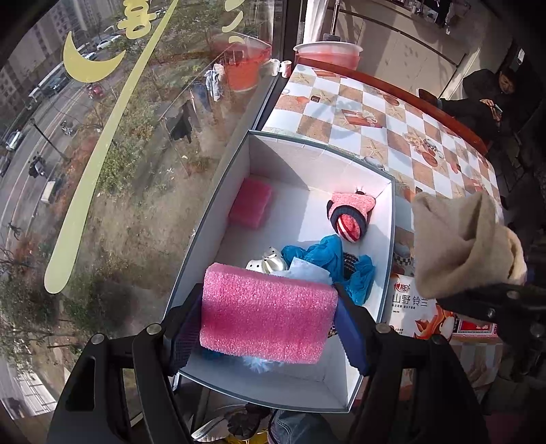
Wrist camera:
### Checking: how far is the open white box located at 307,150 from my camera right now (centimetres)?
25.4

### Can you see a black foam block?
no

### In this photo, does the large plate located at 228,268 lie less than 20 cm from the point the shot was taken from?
not found

